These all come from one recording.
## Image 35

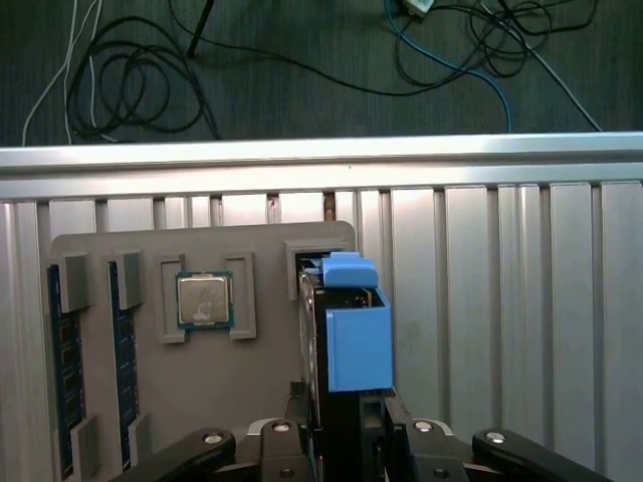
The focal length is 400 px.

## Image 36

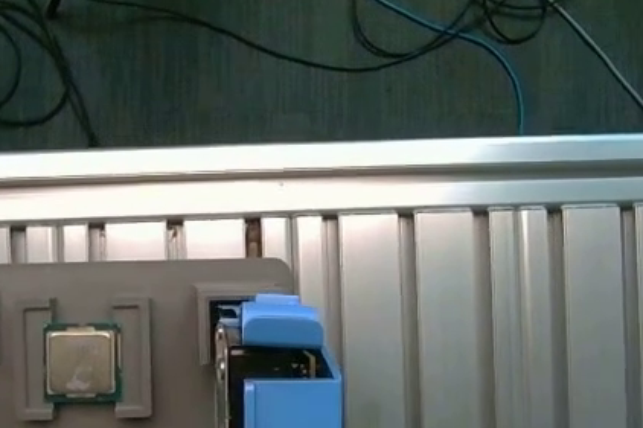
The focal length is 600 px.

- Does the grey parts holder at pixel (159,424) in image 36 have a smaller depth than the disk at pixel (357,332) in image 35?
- no
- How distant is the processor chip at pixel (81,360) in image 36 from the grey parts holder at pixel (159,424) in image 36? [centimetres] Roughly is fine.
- roughly 5 cm
